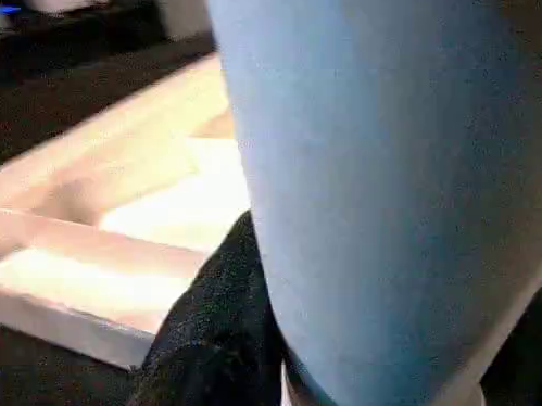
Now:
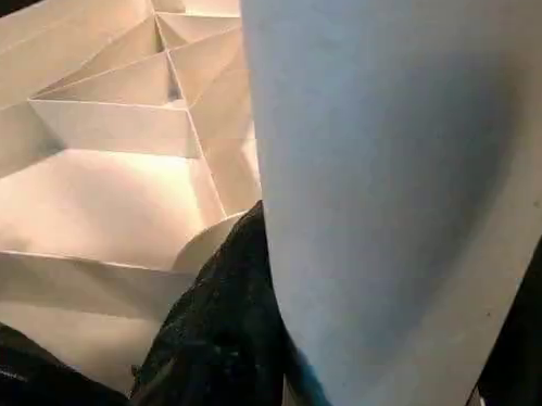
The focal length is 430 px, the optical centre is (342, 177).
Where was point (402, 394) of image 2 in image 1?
out of view
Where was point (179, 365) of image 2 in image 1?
on the gripper
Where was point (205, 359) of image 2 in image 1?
on the gripper
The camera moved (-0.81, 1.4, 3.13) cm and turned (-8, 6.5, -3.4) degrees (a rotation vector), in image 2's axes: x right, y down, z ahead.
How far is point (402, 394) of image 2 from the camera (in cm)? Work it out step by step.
In image 1: out of view, so can't triangulate
Depth: about 7.3 cm
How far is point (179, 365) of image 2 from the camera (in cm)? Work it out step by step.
In image 1: it moves with the camera, so can't triangulate
Depth: about 5.8 cm
